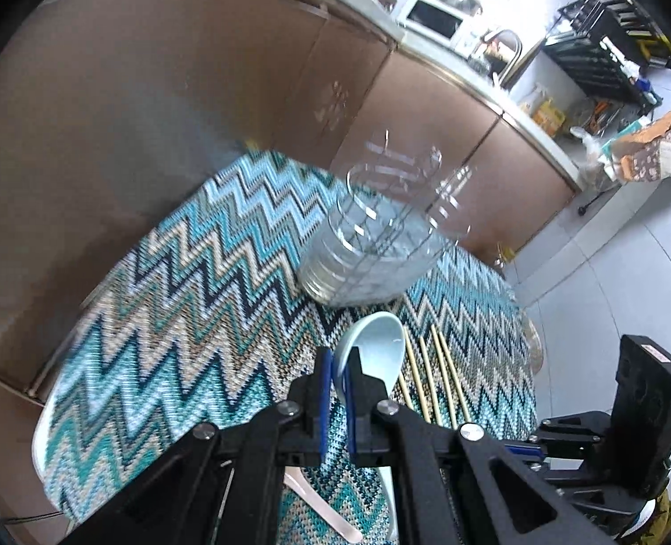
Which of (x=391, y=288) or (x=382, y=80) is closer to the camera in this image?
(x=391, y=288)

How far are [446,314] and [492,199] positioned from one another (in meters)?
0.82

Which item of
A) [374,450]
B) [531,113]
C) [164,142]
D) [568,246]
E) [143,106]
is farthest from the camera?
[531,113]

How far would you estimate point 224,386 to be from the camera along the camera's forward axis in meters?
0.20

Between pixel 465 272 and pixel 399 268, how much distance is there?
0.27 metres

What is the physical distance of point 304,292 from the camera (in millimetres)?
294

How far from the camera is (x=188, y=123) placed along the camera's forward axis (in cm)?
23.1

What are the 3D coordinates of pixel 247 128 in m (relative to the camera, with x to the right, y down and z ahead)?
(-0.132, -0.217, 0.355)

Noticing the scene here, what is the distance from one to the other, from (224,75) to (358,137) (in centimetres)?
85.9

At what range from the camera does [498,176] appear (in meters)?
0.87

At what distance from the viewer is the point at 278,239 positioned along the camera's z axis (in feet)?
1.07

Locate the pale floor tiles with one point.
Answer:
(609, 268)

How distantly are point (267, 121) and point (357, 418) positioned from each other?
452 mm

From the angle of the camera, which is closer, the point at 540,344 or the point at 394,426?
the point at 394,426

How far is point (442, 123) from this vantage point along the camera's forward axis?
33.00 inches

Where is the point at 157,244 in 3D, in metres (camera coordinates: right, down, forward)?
(-0.192, -0.032, 0.248)

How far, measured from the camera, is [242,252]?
11.47 inches

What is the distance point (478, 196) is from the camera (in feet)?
3.15
